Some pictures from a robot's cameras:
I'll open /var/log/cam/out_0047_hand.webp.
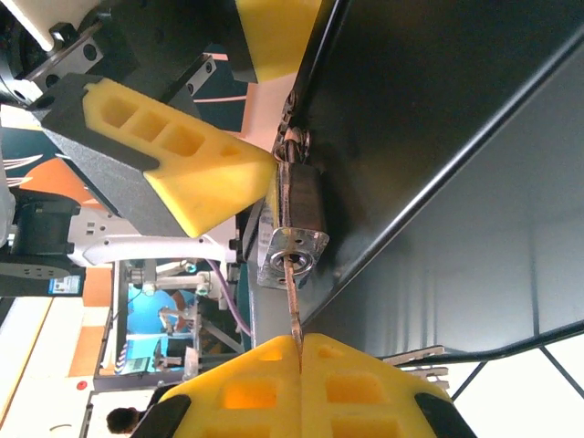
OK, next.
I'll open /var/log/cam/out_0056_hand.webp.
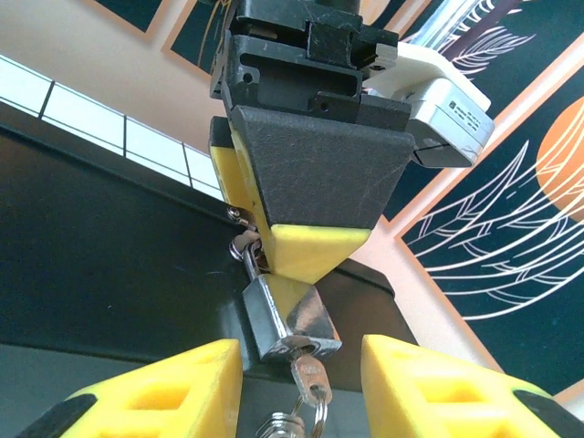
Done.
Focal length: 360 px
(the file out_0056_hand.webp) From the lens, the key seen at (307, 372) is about 11.9 centimeters away.
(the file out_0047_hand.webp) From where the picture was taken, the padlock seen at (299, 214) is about 10.4 centimeters away.
